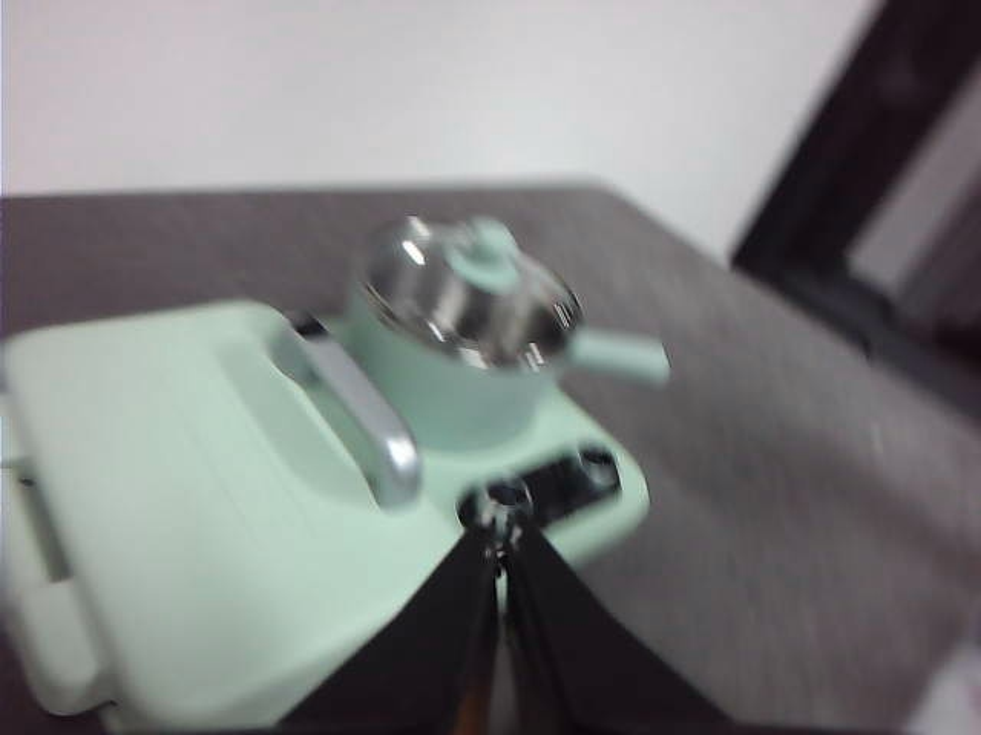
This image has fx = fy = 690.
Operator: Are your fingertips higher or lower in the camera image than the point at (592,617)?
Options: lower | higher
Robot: higher
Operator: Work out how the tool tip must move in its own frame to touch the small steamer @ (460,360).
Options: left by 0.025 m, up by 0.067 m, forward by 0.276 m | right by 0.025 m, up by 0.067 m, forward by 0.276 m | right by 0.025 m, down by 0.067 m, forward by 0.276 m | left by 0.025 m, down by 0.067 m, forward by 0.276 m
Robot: left by 0.025 m, down by 0.067 m, forward by 0.276 m
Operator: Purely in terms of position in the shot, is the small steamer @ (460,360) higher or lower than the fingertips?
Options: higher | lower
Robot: higher
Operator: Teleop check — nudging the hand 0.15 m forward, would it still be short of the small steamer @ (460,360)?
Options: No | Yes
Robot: Yes
